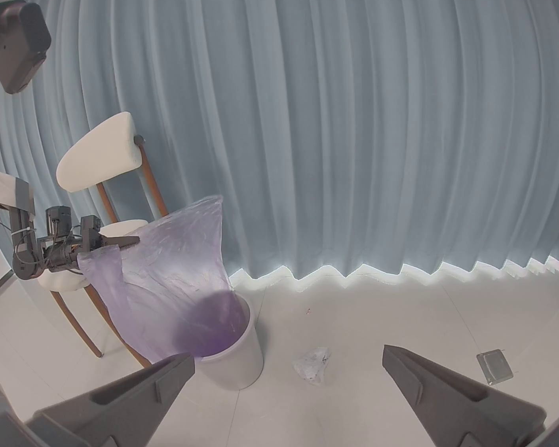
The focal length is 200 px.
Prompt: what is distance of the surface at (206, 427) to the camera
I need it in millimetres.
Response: I'd say 356 mm.

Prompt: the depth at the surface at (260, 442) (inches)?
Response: Around 12.7 in.

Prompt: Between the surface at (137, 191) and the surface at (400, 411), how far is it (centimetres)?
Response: Best guess: 113.7 cm.

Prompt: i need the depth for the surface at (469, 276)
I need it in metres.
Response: Roughly 0.696 m.

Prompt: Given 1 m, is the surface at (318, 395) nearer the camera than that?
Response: Yep.

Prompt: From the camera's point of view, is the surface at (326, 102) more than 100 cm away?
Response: Nope.

